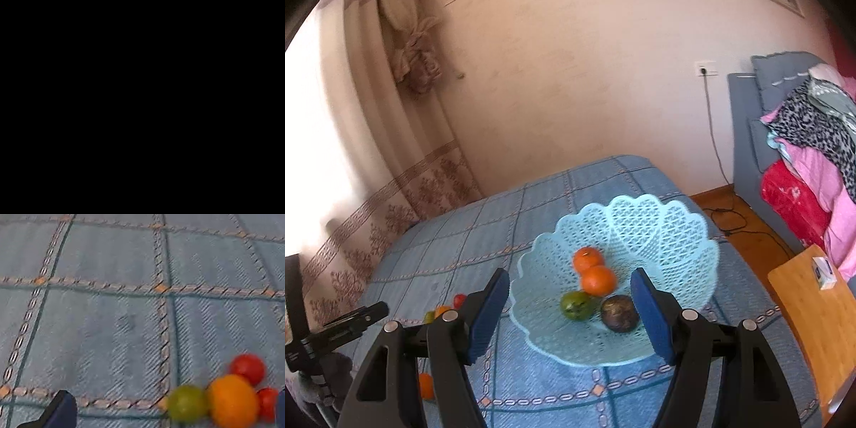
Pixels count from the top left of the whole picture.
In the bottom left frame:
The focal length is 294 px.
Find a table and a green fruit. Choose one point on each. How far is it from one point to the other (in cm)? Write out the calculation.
Table: at (82, 309), depth ≈ 26.5 cm
Green fruit: at (187, 404), depth ≈ 19.5 cm
Difference in the image plane ≈ 11.6 cm
Depth difference = 26.5 - 19.5 = 7.0 cm
Straight-line distance = √(difference in the image plane² + depth difference²) = √(11.6² + 7.0²) = 13.5 cm
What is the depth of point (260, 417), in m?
0.21
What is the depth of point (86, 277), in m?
0.29
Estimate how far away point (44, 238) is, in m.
0.33
